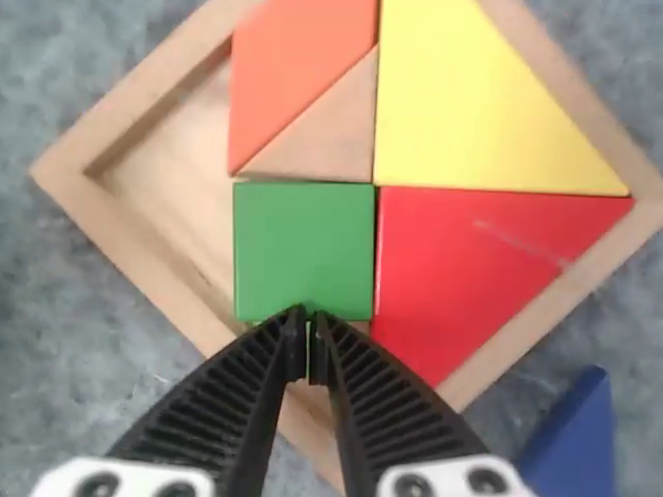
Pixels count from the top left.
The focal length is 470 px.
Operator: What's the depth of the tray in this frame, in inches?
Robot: 5.1
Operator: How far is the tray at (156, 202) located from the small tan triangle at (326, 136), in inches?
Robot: 2.0
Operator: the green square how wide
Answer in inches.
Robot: 1.5
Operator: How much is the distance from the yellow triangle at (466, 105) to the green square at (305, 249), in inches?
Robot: 2.2
